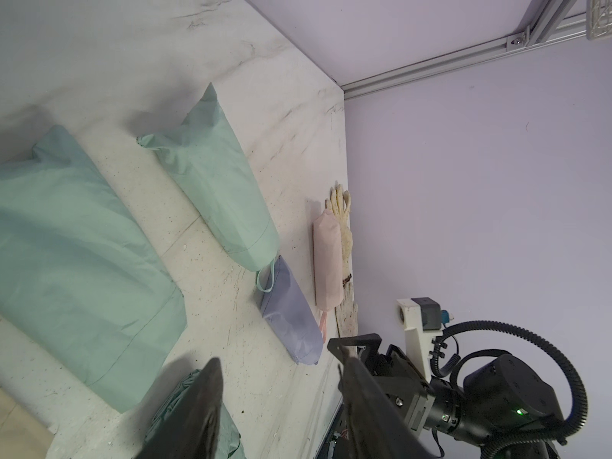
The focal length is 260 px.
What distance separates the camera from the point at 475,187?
0.645 meters

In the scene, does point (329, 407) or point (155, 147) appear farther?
point (329, 407)

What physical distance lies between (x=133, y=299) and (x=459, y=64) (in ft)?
2.482

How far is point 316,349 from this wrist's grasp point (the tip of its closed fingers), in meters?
0.381

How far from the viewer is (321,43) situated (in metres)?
0.500

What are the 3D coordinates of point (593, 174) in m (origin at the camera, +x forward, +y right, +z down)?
(0.561, 0.578, -0.103)

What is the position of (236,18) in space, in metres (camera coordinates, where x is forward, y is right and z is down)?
(0.311, -0.087, -0.245)

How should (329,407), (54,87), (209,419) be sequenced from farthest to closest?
(329,407) → (54,87) → (209,419)

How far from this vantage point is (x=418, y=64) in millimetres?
637

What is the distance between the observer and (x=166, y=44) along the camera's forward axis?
0.742 feet

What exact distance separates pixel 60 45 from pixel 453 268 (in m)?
0.783

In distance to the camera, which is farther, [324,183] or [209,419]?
[324,183]

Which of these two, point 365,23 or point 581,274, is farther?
point 581,274

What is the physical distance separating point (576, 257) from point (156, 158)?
804 mm

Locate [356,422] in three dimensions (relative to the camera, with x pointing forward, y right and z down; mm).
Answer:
(80, 15, 55)

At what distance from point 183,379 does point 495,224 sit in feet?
2.306

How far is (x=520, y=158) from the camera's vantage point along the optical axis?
1.979ft

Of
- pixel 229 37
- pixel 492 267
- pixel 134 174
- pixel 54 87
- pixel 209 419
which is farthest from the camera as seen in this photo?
pixel 492 267

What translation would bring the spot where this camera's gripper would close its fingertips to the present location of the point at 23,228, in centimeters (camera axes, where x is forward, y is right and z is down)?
(3.6, -15.0, -5.0)

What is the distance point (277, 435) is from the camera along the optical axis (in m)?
0.386

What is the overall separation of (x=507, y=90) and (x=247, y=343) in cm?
72.0

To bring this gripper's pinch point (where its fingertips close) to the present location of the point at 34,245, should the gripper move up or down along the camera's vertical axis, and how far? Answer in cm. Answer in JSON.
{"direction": "up", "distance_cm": 4.0}

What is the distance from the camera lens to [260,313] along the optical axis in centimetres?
35.3

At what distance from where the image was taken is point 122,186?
0.192 m

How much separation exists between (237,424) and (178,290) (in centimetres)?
18.8

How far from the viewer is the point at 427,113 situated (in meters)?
0.666

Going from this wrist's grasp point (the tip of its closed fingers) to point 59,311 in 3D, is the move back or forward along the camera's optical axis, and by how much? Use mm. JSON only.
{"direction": "forward", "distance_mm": 56}
